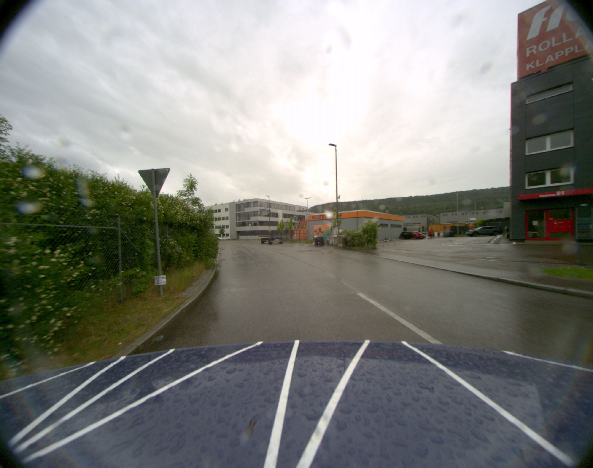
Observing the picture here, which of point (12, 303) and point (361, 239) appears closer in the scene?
point (12, 303)

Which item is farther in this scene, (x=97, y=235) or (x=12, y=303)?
(x=97, y=235)

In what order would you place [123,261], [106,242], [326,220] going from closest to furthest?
[106,242], [123,261], [326,220]

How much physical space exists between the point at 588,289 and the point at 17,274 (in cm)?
1056

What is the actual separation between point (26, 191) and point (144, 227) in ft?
8.16

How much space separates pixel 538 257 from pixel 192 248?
653 inches

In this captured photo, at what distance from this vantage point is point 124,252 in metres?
5.27

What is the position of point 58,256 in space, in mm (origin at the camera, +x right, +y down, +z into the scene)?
(-4339, 363, 3785)

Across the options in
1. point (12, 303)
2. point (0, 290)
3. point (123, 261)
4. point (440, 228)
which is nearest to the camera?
point (0, 290)

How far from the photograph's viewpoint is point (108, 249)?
486cm

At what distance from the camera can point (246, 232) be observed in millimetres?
79470

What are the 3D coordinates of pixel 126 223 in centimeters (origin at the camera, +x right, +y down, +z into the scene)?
(-417, -31, 507)

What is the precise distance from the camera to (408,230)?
44.6 metres

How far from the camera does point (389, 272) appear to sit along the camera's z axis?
27.0ft

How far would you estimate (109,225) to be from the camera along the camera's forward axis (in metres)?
4.75

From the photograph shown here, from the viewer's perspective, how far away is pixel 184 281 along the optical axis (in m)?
6.51

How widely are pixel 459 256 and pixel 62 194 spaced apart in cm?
1621

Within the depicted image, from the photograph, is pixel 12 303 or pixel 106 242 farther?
pixel 106 242

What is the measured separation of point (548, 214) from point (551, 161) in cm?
375

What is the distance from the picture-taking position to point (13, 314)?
7.89 feet

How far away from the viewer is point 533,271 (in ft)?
24.4

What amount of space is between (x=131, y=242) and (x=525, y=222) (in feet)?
77.7

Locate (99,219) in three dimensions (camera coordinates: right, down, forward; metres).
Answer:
(-4.10, -0.35, 4.31)
